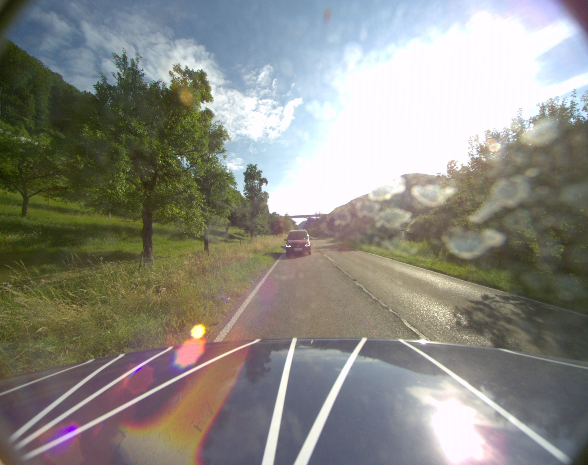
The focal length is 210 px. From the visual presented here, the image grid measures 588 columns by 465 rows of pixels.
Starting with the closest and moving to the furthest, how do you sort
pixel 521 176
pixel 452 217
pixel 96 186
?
pixel 96 186 < pixel 521 176 < pixel 452 217

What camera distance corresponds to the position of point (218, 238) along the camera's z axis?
75.6ft

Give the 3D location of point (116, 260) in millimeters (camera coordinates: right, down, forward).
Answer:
(-8215, 1166, 9501)

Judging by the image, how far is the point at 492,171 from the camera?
7.69 metres

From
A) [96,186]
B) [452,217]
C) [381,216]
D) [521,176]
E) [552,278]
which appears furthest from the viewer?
[381,216]

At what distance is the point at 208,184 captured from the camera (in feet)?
41.4

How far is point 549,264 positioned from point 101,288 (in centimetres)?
1447

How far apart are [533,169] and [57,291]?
40.6ft

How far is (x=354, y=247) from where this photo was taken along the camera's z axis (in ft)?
63.6

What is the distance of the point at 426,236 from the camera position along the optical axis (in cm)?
3097

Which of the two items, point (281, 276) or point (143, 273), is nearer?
point (143, 273)

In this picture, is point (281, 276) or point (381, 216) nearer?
point (281, 276)

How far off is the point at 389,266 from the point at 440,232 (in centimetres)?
1297

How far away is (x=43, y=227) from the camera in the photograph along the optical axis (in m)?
11.1

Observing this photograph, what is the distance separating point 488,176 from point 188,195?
11.8 meters

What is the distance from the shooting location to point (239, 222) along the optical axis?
3110 cm

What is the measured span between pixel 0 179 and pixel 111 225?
5.36 m

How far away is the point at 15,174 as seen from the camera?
40.6 feet

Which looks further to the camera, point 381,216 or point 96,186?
point 381,216

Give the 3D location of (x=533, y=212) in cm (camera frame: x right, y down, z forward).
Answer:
(710, -66, 616)

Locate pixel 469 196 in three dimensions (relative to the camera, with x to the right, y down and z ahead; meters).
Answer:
(6.84, -1.48, 8.12)

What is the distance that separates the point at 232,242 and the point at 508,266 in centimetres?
2210

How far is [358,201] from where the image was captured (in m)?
30.0
